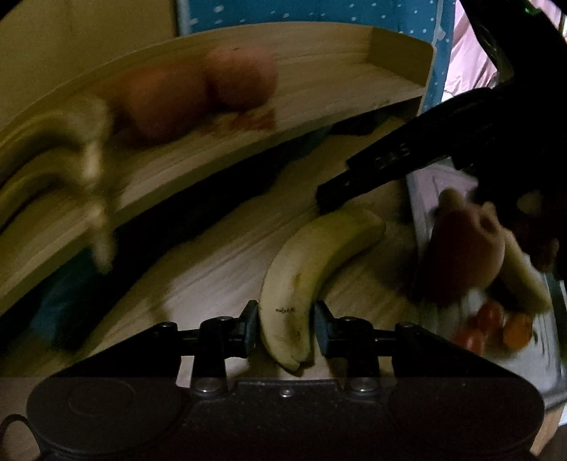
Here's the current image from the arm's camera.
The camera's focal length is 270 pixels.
10 centimetres — is the wooden shelf at [319, 103] closer than that to the camera? -> No.
Is the banana at [312, 270] farther from the camera than the spot at [169, 423], or is it the other way around? Answer in a sentence. -> The farther one is the banana at [312, 270].
what is distance between the wooden shelf at [319, 103] and the banana at [312, 270]
Round it. Answer in a sentence. -> My estimate is 16 centimetres.
Is the spot at [470, 85] out past 50 centimetres from the camera? -> Yes.
How far into the scene is the spot at [241, 149], counting from the camera? Round it. Answer in a sentence. -> That's 17 centimetres.
By what amount is the spot at [480, 317] deeper than the spot at [377, 409]? Round it. Tell me briefly. -> Estimated 11 centimetres.
Quick one: the spot at [305, 284] or the spot at [293, 50], which is farther out from the camera? Answer in a sentence. -> The spot at [293, 50] is deeper.
